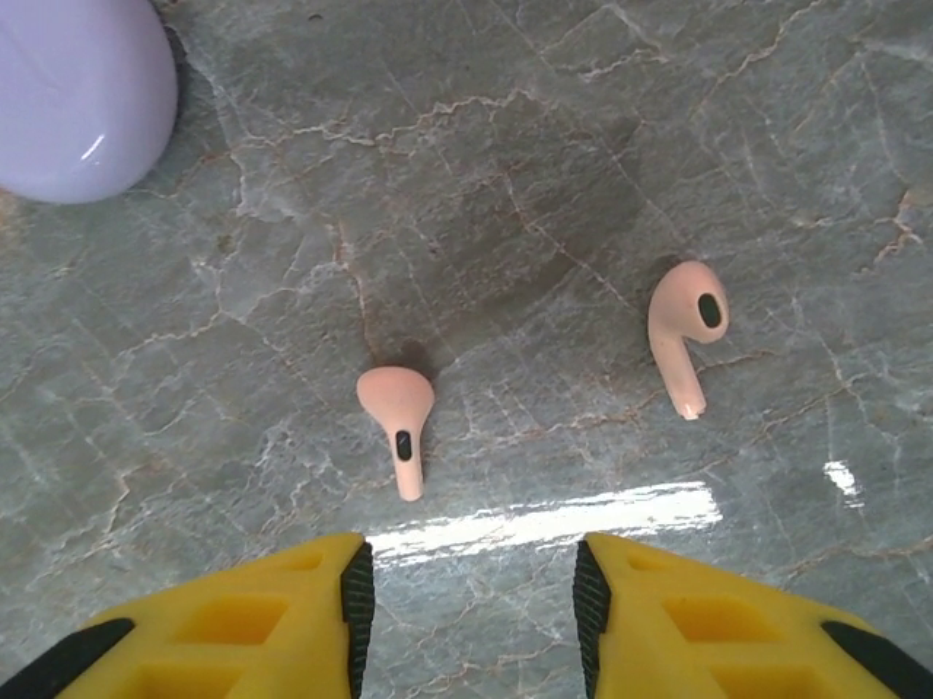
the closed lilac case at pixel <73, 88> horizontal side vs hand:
left
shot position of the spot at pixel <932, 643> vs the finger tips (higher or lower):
lower
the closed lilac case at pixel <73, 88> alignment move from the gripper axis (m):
left 0.071 and up 0.070
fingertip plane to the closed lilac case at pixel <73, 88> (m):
0.042
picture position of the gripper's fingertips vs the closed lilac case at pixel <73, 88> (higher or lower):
lower
